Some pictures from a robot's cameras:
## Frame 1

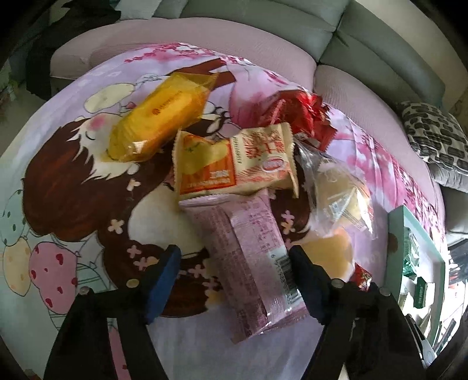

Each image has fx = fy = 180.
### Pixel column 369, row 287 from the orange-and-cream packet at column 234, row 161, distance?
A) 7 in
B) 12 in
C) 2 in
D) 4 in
A

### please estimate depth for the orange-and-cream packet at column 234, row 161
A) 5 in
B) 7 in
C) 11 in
A

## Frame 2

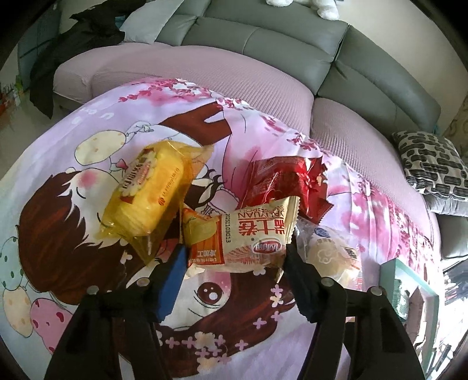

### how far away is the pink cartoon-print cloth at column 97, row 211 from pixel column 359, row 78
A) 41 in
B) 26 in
A

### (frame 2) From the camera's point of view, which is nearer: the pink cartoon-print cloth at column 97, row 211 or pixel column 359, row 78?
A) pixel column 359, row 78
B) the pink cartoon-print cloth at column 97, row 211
B

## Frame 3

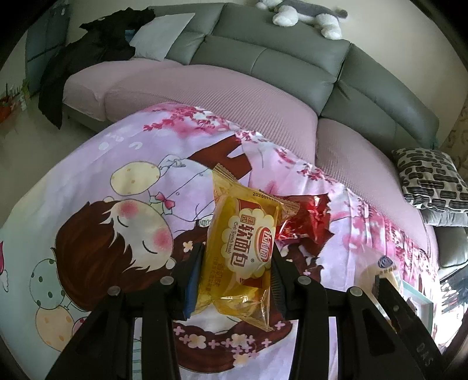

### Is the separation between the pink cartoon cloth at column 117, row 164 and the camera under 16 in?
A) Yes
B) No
A

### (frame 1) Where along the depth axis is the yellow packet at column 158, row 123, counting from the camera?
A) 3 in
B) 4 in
B

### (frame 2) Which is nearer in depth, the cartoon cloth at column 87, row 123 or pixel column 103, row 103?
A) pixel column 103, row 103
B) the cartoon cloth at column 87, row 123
B

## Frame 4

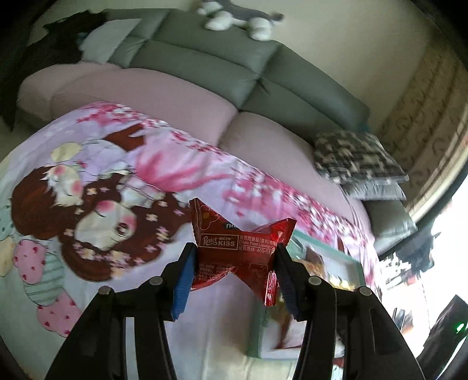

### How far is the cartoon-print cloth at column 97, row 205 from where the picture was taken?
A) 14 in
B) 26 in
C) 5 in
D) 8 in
D

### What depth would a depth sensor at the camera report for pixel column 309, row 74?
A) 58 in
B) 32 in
B

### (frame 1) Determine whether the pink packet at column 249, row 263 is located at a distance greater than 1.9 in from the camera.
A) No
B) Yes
B

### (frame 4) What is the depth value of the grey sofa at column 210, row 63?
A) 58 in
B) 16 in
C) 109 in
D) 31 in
D

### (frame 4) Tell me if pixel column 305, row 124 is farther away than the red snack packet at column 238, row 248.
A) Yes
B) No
A

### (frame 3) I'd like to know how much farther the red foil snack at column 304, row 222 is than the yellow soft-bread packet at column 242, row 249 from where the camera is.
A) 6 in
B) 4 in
B

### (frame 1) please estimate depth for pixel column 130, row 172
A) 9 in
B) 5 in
B

